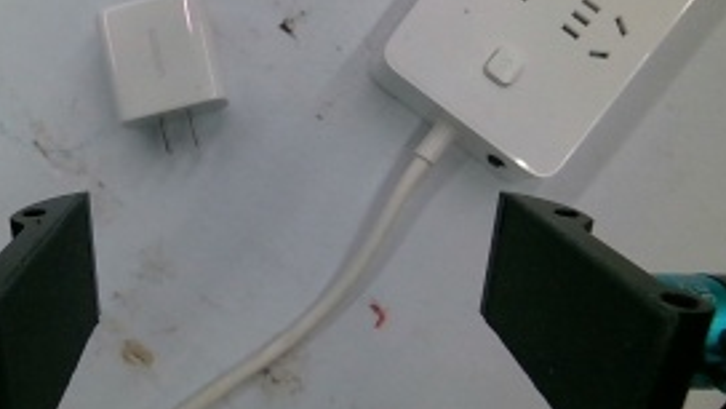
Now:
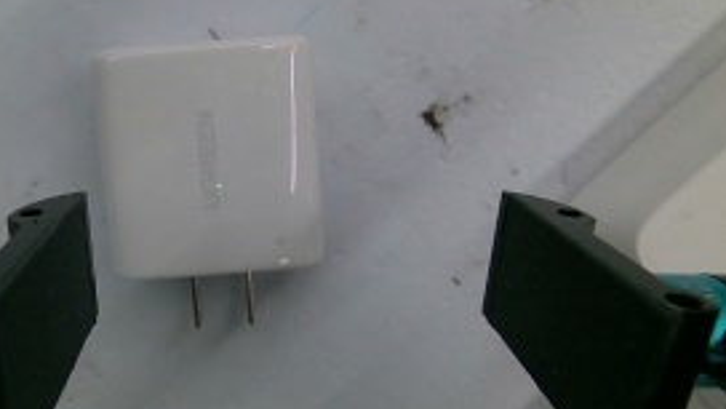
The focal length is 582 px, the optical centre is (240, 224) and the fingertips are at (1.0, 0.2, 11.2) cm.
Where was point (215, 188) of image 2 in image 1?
[162, 67]
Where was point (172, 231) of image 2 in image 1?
[144, 91]
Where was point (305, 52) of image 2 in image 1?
out of view
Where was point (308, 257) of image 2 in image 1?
[213, 93]
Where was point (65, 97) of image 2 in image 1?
[86, 50]
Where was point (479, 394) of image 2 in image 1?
[348, 185]
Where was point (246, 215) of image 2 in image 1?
[180, 77]
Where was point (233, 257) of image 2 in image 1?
[177, 99]
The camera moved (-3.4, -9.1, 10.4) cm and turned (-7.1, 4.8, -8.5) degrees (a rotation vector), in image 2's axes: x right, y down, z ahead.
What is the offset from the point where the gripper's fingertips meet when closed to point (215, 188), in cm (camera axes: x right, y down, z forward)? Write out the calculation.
In image 1: (162, 67)
Lens distortion: small
Corrected for the turn = (162, 67) rotated by (7.1, -4.8, 8.5) degrees = (138, -30)
Disparity in y = -30 − 188 = -218 px
Pixels from centre = -30 − 224 = -254 px
Depth = (focal length × move down − pixels from centre × move ahead) / disparity = (582 × (-9.1) − (-254) × 10.4) / (-218) = (-5296.2 − (-2641.6)) / (-218) = -2654.6 / (-218) = 12.2 cm
Right of the camera = (x − centre x) × depth / focal length = (215 − 240) × 12.2 / 582 = -0.5 cm
Down from the camera = (y − centre y) × depth / focal length = (188 − 224) × 12.2 / 582 = -0.8 cm
Offset = (right, down, depth) − fingertips = (-0.5, -0.8, 12.2) − (1.0, 0.2, 11.2) = (-1.5, -1.0, 1.0) cm
Between the fingers? maybe
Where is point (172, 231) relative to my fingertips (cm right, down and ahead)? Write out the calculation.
In image 1: (144, 91)
Lens distortion: small
Corrected for the turn = (144, 91) rotated by (7.1, -4.8, 8.5) degrees = (116, -8)
Disparity in y = -8 − 231 = -239 px
Pixels from centre = -8 − 224 = -232 px
Depth = (focal length × move down − pixels from centre × move ahead) / disparity = (582 × (-9.1) − (-232) × 10.4) / (-239) = (-5296.2 − (-2412.8)) / (-239) = -2883.4 / (-239) = 12.1 cm
Right of the camera = (x − centre x) × depth / focal length = (172 − 240) × 12.1 / 582 = -1.4 cm
Down from the camera = (y − centre y) × depth / focal length = (231 − 224) × 12.1 / 582 = 0.1 cm
Offset = (right, down, depth) − fingertips = (-1.4, 0.1, 12.1) − (1.0, 0.2, 11.2) = (-2.4, -0.1, 0.9) cm
Between the fingers? maybe
